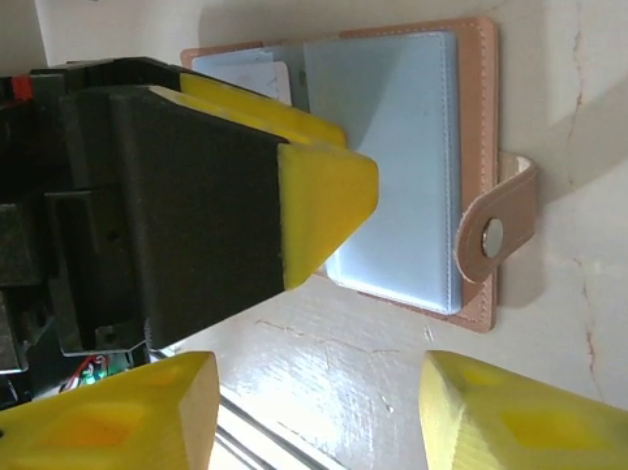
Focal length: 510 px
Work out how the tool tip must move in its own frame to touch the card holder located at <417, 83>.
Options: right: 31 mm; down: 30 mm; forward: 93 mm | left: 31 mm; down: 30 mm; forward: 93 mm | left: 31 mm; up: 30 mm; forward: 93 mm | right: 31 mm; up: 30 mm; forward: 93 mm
right: 31 mm; up: 30 mm; forward: 93 mm
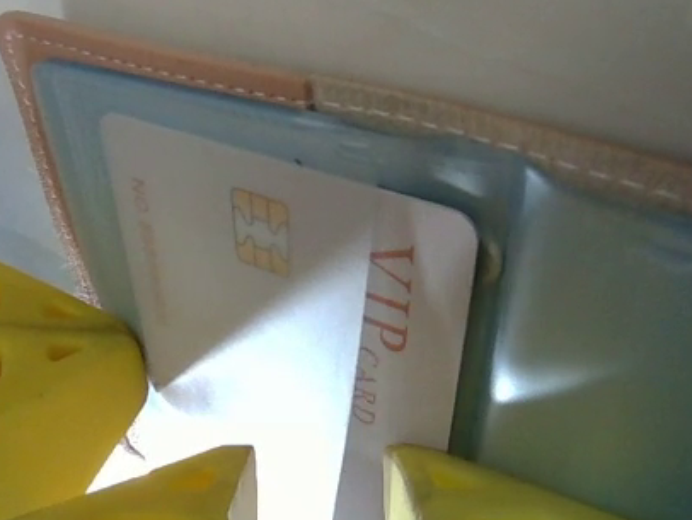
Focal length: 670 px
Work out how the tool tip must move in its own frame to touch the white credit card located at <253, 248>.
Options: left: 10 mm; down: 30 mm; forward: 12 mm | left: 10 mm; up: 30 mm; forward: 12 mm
left: 10 mm; up: 30 mm; forward: 12 mm
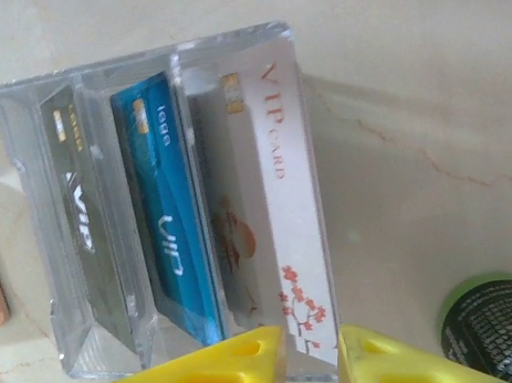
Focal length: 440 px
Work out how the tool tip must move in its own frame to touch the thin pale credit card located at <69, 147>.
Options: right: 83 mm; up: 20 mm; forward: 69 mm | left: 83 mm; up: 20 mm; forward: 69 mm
left: 83 mm; up: 20 mm; forward: 69 mm
